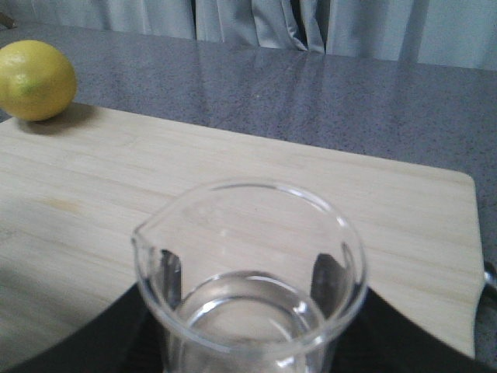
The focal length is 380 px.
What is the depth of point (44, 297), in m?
0.17
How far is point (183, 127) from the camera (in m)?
0.32
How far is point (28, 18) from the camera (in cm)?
81.4
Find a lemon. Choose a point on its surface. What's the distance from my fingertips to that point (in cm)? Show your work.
Where the fingertips would meet: at (253, 281), depth ~ 11.7 cm
Lemon: at (39, 83), depth ~ 29.8 cm
Ahead = object depth - fingertip depth = 29.8 - 11.7 = 18.1 cm
Right of the fingertips ~ -16.6 cm
Down from the fingertips ~ -10.5 cm
Total distance = sqrt(ahead**2 + right**2 + down**2) = sqrt(18.1**2 + (-16.6)**2 + (-10.5)**2) = 26.7 cm
